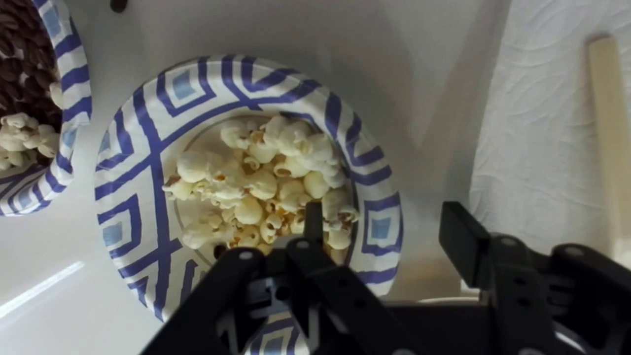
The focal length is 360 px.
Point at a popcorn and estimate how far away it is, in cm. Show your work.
Pixel: (248, 210)
Opposite edges: (239, 221), (258, 202)
Size in the image = √((258 - 239)² + (221 - 202)²) = 27 px
Actual size ≈ 1.4 cm
Distance = focal length × actual size / size in the image = 360 × 1.4 / 27 = 18.7 cm
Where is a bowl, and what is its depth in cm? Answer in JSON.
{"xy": [218, 88], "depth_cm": 15.0}
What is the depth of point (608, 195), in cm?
15.5
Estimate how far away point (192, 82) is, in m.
0.147
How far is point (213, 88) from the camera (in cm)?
15.0
